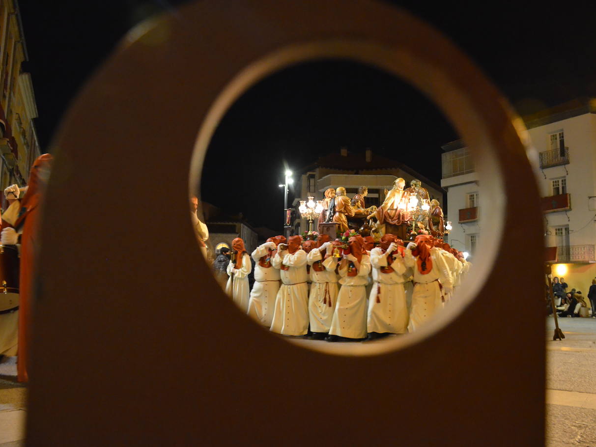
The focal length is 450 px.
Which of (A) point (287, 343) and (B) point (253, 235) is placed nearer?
(A) point (287, 343)

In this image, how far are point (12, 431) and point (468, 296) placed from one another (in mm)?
2962

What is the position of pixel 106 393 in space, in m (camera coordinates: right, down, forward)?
(-0.47, 0.42, 1.13)

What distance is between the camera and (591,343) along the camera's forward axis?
8.94m

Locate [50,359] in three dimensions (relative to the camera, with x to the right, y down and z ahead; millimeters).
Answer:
(-599, 330, 1117)

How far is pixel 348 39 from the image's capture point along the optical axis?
1.25 meters

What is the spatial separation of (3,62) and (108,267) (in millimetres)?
23006

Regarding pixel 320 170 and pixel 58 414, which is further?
pixel 320 170

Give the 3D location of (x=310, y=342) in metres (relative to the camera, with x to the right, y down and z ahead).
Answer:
(0.04, 0.37, 1.39)

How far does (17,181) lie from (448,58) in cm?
3266

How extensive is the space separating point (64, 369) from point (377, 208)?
974cm

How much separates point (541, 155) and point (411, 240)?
961 inches

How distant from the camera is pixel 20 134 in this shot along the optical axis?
2721 centimetres

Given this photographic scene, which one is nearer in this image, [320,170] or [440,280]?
[440,280]

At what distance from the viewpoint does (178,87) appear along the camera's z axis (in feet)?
3.83

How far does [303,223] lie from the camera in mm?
40908

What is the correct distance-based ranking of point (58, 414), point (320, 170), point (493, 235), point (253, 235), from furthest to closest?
point (253, 235) > point (320, 170) > point (493, 235) > point (58, 414)

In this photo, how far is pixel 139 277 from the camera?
3.74 ft

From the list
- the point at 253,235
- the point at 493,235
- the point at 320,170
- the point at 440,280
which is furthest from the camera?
the point at 253,235

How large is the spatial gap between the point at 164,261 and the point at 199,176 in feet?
1.01

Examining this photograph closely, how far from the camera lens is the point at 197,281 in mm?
1148

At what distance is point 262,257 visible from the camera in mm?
9413

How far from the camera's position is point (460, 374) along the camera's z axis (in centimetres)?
125
